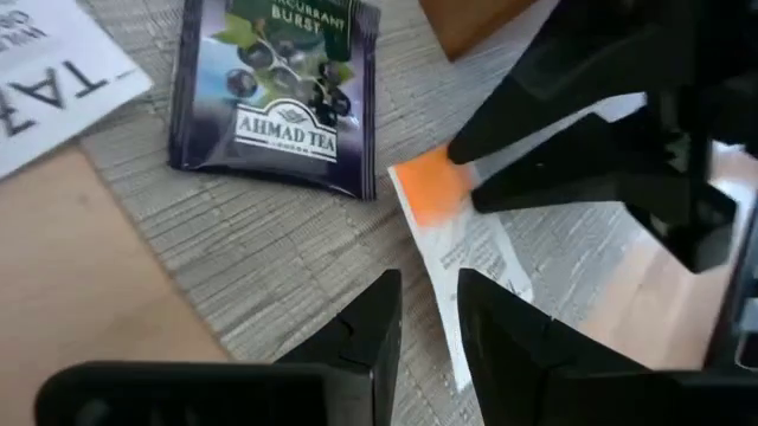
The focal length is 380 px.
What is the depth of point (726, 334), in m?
0.308
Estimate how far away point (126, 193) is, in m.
0.098
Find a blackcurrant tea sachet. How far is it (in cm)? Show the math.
Location: (272, 108)
Endpoints: (173, 96), (373, 100)
Apparent span = √((373 - 173)² + (100 - 96)²) = 200 px
Actual span ≈ 6.9 cm
Distance = focal length × actual span / apparent span = 380 × 6.9 / 200 = 13.1 cm
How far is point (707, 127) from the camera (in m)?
0.137
